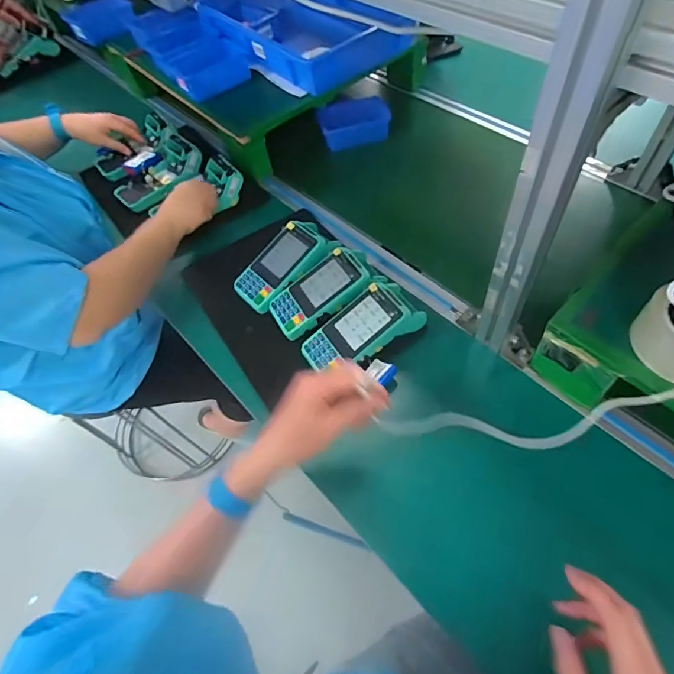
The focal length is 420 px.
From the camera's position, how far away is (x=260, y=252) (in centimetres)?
67.7

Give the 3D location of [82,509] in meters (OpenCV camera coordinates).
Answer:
(-0.879, 0.596, 1.577)

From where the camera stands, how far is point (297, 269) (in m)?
0.647

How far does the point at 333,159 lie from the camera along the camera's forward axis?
0.984m

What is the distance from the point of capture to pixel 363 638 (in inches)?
25.63

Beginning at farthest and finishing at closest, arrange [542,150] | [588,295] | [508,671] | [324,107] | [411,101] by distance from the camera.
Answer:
[411,101] → [324,107] → [508,671] → [588,295] → [542,150]

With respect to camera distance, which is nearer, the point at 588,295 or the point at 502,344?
the point at 588,295

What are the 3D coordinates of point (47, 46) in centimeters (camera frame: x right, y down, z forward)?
(-77.1, -78.3, 114.6)

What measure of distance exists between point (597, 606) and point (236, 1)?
3.917 ft

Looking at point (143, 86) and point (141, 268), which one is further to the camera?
point (143, 86)

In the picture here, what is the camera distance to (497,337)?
1.823 feet

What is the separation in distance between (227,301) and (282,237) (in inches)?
5.29

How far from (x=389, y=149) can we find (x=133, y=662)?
1.095 metres

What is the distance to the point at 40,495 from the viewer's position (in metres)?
1.517

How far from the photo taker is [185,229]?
2.389ft

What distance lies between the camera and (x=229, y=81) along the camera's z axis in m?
0.819

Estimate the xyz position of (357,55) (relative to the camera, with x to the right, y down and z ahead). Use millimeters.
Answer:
(41, -540, 766)

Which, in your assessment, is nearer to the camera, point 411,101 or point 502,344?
point 502,344

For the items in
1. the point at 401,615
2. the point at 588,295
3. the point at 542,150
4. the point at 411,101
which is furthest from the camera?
the point at 411,101

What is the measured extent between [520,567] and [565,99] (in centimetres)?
58.1

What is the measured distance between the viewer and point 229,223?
78.0 centimetres

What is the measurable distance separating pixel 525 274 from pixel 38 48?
142.1 centimetres

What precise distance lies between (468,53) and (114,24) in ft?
2.823
